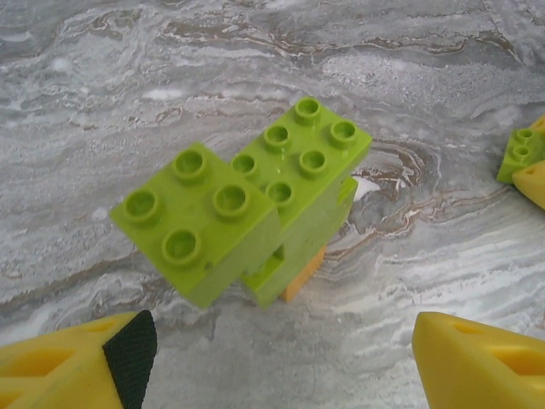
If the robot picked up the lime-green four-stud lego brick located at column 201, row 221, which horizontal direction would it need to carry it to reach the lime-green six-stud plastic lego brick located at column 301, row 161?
right
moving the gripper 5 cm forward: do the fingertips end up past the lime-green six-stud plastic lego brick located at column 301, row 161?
Yes
